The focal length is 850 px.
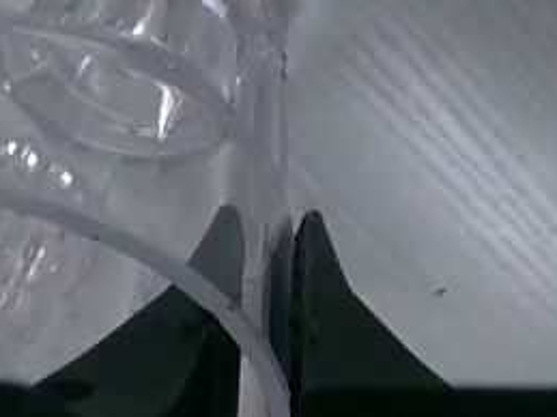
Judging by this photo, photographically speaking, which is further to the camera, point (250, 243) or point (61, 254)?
point (61, 254)

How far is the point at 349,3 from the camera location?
16.8 cm

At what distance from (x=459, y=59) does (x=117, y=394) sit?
12.0cm

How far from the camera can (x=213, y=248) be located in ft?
0.40

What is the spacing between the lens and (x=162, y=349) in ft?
0.29

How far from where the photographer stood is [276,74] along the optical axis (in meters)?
0.18

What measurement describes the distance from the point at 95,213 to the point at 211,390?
120mm

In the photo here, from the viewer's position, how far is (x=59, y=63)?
0.18m

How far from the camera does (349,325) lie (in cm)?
9.4

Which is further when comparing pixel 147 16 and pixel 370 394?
pixel 147 16

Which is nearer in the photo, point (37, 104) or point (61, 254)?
point (37, 104)

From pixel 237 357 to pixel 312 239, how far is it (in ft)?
0.13

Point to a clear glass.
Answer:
(46,140)

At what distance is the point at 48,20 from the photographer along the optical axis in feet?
0.57

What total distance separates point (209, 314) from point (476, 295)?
135mm

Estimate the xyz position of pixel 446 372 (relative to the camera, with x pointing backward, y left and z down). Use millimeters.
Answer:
(-243, -48, 46)

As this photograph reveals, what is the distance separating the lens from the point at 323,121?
19.0 cm

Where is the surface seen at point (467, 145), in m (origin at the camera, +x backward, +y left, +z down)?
(-0.187, -0.042, -0.014)
